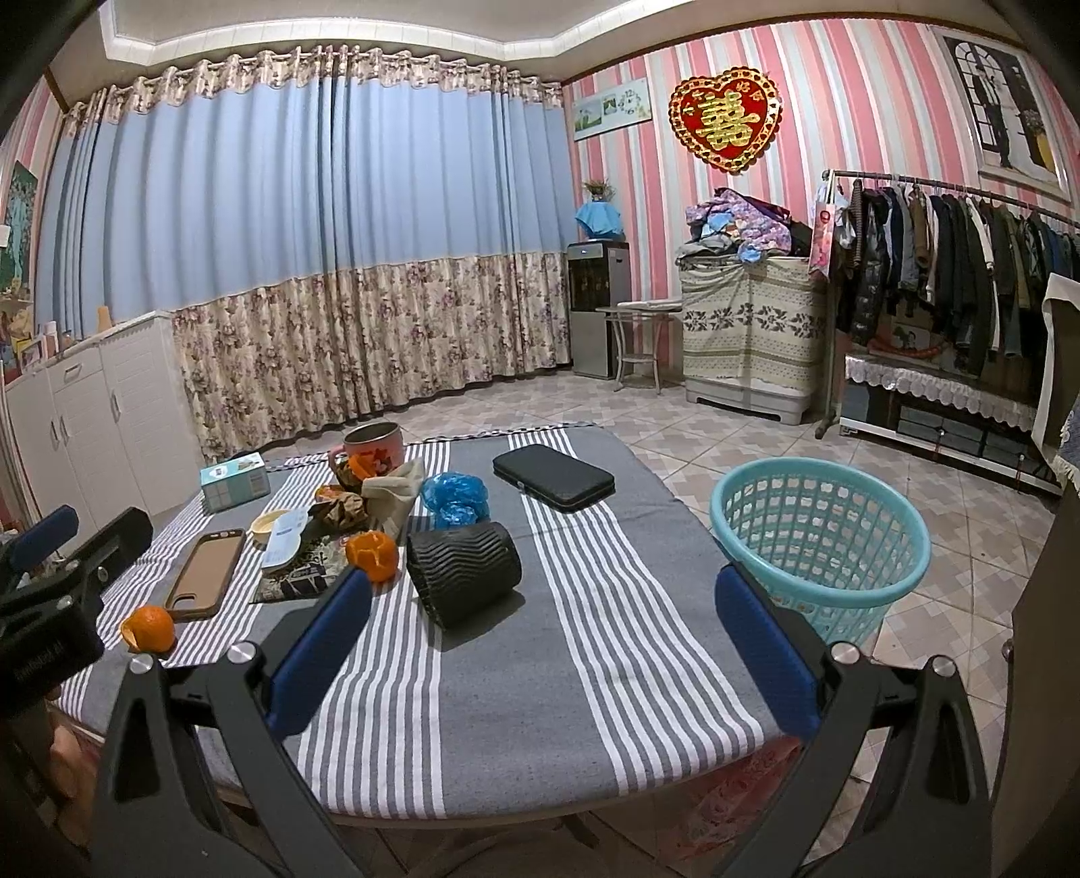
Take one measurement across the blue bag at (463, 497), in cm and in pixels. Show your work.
Physical size ~ 6.9 cm
Opposite edges: (422, 503), (488, 495)
Size in the image = sqrt((488 - 422)**2 + (503 - 495)**2) = 66 px
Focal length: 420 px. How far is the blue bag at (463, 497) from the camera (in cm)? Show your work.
Distance = focal length * physical size / size in the image = 420 * 6.9 / 66 = 43.9 cm
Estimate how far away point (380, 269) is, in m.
2.285
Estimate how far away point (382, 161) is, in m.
2.047
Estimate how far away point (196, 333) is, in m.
1.625
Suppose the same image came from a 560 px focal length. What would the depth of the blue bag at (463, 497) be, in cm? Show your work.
Distance = focal length * physical size / size in the image = 560 * 6.9 / 66 = 58.5 cm
